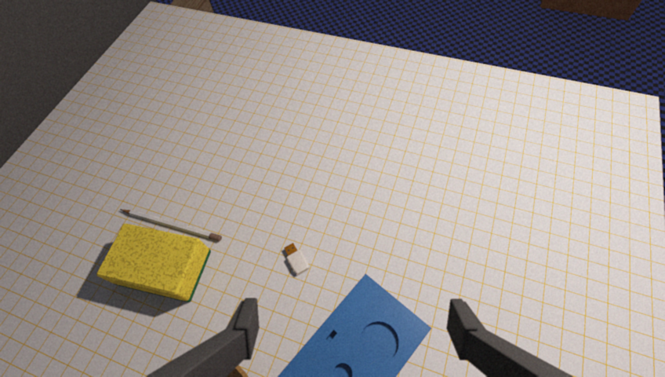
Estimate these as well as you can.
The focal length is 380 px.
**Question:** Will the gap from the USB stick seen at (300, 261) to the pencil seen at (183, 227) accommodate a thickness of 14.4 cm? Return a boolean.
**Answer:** False

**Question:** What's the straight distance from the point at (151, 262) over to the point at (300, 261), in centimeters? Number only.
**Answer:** 15.3

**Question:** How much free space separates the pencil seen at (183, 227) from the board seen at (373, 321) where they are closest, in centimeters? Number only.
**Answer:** 15.2

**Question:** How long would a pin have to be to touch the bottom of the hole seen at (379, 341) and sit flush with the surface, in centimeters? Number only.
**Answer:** 0.5

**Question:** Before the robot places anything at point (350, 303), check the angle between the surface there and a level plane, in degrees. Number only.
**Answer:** 0

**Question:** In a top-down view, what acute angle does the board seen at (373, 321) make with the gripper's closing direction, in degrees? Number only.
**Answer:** 48

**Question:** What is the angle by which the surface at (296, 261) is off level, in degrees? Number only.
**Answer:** 0

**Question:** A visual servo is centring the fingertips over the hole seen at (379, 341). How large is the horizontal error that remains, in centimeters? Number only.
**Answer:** 2.8

